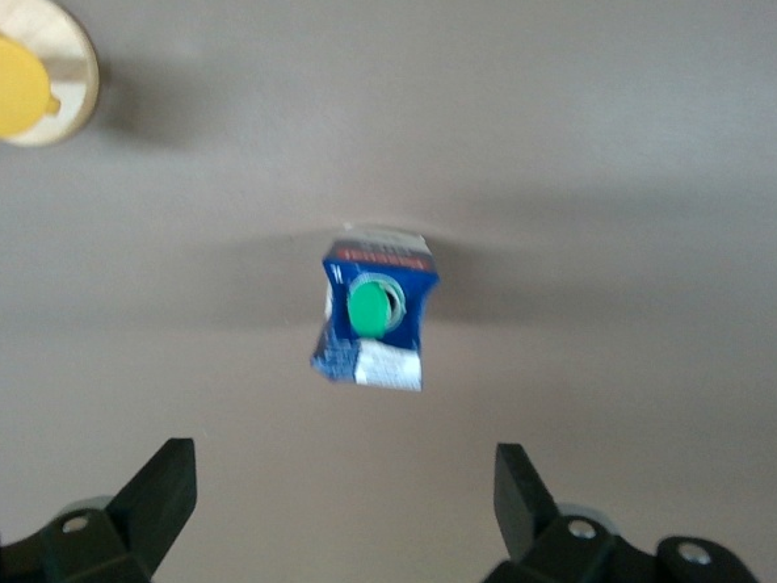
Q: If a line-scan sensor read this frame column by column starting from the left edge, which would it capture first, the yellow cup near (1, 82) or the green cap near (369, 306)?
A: the yellow cup
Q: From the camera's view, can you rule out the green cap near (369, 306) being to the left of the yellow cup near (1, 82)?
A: yes
